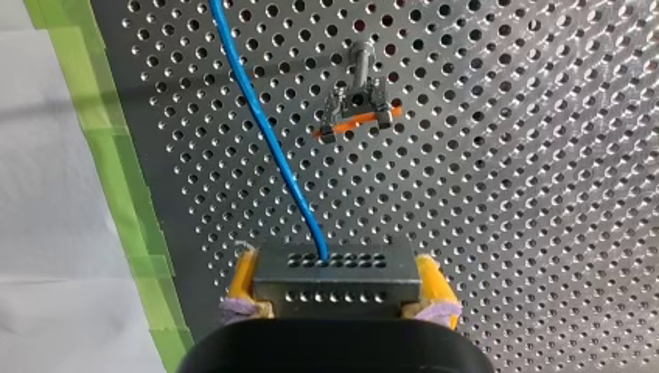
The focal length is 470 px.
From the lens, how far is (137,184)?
0.414m

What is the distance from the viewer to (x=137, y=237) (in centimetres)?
44.1

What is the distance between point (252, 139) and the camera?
0.385 m

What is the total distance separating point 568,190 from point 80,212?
0.431 meters

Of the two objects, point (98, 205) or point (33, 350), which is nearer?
point (98, 205)

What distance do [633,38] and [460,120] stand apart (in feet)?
0.417

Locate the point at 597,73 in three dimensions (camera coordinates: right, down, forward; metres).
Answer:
(0.192, -0.091, 0.340)

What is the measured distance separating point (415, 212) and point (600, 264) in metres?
0.170

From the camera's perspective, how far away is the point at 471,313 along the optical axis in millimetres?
450

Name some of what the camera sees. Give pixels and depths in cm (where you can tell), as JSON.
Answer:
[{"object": "black connector", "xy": [333, 269]}, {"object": "perforated table", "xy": [505, 193], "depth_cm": 38.9}, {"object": "green tape", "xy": [94, 117], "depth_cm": 38.8}, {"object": "orange clip", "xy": [356, 109]}, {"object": "blue cable", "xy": [268, 132]}]

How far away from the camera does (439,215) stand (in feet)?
1.323

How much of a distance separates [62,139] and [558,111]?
0.405m

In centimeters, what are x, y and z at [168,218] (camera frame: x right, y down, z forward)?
(-14.9, 1.7, 42.8)

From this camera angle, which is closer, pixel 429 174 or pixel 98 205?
pixel 429 174

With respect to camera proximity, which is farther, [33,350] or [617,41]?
[33,350]

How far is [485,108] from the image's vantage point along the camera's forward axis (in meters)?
0.358

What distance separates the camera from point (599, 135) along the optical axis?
0.364 metres

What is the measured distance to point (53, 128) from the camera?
39.9 cm
